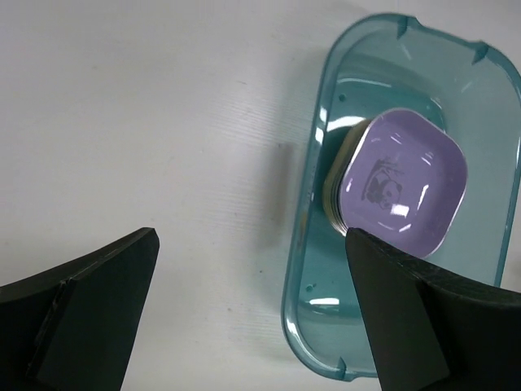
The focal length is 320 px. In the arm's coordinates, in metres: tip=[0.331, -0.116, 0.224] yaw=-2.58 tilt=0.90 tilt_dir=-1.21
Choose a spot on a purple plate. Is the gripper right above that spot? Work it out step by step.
Purple plate: pixel (404, 182)
Spot straight below the gripper: (211, 211)
Error right in the image ≈ 0.219 m
Error up in the image ≈ 0.030 m
Image right, in the arm's axes = (cos(yaw), sin(yaw)) = (cos(-2.58), sin(-2.58)) = (-0.846, -0.533)
Image up, in the arm's axes = (-sin(yaw), cos(yaw)) = (0.533, -0.846)
Move = error right × image right + error up × image up = 0.219 × (-0.846, -0.533) + 0.030 × (0.533, -0.846) = (-0.169, -0.142) m
New position = tip + move = (0.331, -0.116) + (-0.169, -0.142) = (0.162, -0.258) m
Length of the move = √((-0.169)² + (-0.142)²) = 0.221 m
Lined up (within 0.02 m)? 0.221 ≥ 0.02, so no
